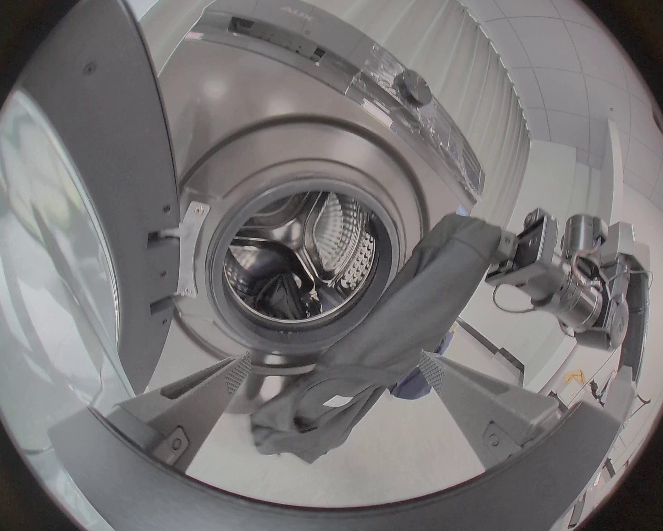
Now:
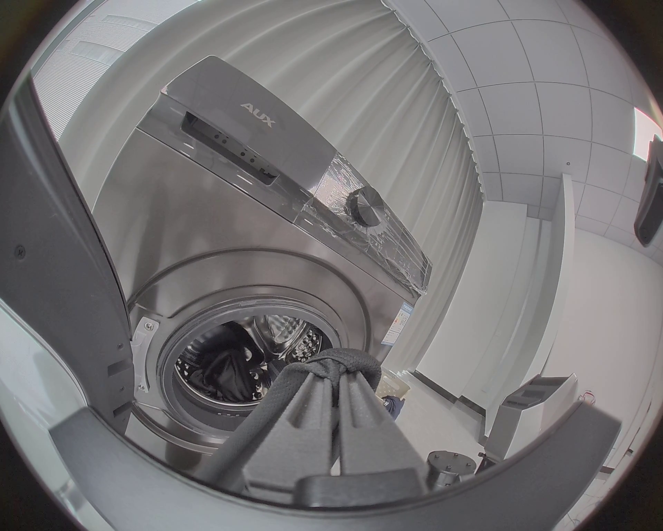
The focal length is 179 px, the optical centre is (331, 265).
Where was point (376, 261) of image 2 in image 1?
[429, 146]
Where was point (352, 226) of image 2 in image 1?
[402, 103]
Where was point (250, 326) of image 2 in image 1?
[299, 250]
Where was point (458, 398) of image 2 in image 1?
[499, 350]
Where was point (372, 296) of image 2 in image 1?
[428, 187]
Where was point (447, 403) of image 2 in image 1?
[488, 353]
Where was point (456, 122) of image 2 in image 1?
[491, 52]
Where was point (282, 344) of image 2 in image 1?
[331, 272]
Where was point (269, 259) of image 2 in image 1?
[323, 131]
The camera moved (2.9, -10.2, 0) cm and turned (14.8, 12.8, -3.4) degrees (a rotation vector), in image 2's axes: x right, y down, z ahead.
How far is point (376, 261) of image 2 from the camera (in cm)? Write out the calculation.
Same point in image 1: (429, 146)
Lens distortion: too large to triangulate
Estimated depth ≈ 29.3 cm
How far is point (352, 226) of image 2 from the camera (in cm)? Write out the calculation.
Same point in image 1: (402, 103)
Lens distortion: too large to triangulate
Estimated depth ≈ 24.3 cm
